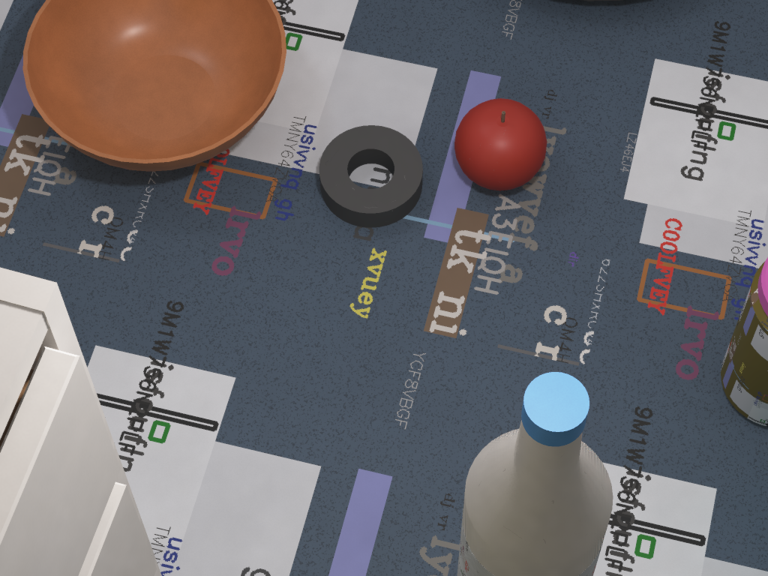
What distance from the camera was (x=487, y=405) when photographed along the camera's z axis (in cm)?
113.6

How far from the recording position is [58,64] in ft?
4.038

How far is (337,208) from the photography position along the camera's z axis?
1.192 metres

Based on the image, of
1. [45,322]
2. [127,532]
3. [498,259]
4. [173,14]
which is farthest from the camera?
[173,14]

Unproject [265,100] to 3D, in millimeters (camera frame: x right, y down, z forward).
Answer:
(-79, -125, 1178)

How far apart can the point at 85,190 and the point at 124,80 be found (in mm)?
90

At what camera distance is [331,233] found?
119.7 cm

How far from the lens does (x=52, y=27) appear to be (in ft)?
4.025

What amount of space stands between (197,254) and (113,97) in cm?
14.0

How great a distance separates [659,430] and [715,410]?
0.130 feet

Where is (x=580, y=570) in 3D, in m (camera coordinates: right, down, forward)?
(0.102, 0.147, 0.920)

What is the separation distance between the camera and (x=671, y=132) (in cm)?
123.3

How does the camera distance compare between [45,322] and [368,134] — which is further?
[368,134]

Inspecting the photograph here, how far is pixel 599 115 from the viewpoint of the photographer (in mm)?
1240

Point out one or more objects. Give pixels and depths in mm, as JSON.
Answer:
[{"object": "bottle", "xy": [538, 491], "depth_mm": 859}]

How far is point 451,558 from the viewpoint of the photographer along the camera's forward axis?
42.84 inches

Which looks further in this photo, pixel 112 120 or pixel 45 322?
pixel 112 120

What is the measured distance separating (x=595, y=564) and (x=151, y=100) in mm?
492
